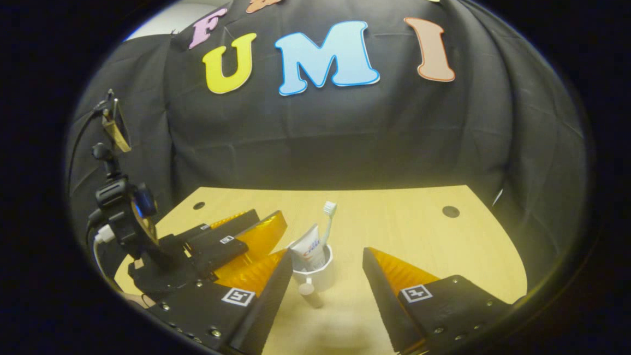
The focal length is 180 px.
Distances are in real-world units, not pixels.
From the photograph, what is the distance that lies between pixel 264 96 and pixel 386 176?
0.584 metres

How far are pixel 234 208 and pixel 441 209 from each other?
0.642m

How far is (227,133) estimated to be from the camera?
0.710m

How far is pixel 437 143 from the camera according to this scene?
1.611 ft

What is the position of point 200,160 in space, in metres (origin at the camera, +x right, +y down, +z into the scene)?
(-0.631, -0.104, 0.801)

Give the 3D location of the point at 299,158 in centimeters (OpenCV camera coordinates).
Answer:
(-6.1, -8.3, 65.9)

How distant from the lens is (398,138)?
52.4 cm

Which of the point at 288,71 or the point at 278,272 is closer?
the point at 278,272

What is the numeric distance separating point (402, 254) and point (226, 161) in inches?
32.09

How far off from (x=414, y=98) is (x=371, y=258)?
0.556 meters

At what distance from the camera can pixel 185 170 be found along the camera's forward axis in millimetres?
872

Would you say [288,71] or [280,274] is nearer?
[280,274]

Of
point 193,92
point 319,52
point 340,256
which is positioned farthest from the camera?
point 193,92

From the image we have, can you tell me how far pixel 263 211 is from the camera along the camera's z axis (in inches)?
20.11

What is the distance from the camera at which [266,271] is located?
0.104 meters

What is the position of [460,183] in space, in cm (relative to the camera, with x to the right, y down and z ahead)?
(57.4, 2.7, 51.9)

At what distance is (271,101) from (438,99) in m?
0.610

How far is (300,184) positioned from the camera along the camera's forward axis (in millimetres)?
705

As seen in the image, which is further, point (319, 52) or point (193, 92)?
point (193, 92)

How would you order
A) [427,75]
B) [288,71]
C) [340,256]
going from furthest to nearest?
[288,71]
[427,75]
[340,256]

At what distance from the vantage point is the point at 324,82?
1.705 feet

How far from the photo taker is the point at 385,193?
1.710 ft

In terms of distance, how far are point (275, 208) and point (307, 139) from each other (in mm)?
296
